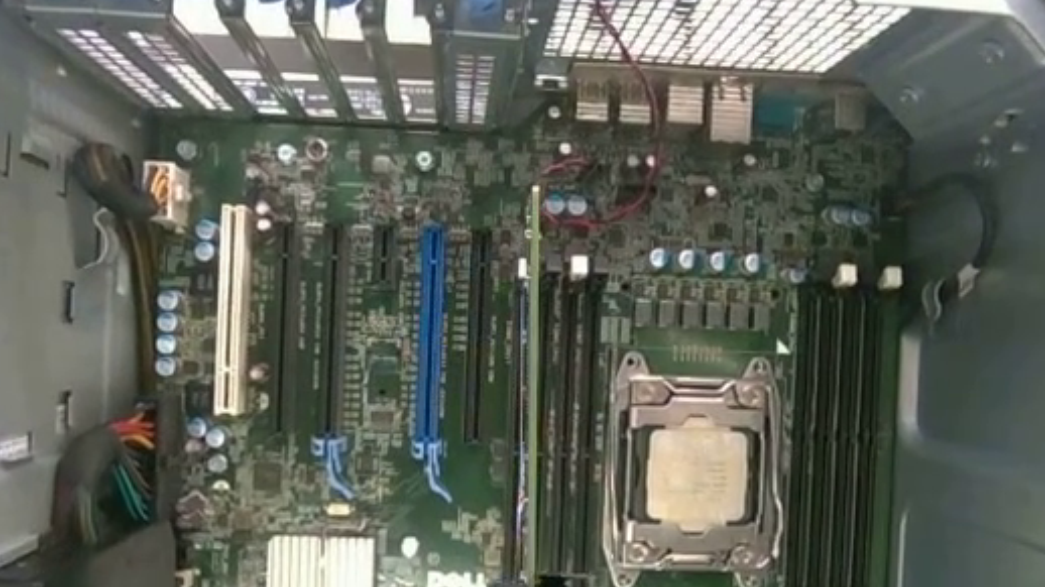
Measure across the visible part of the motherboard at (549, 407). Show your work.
True size: about 30.6 cm
Opposite edges: (187, 413), (893, 402)
Size in the image = sqrt((893 - 187)^2 + (413 - 402)^2) = 706 px
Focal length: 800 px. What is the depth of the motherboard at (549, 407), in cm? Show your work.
Distance from the camera = focal length * true size / size in the image = 800 * 30.6 / 706 = 34.7 cm
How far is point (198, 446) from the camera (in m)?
0.329
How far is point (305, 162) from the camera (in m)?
0.338
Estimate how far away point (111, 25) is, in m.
0.236
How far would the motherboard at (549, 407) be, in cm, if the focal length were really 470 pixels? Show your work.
Distance from the camera = focal length * true size / size in the image = 470 * 30.6 / 706 = 20.4 cm
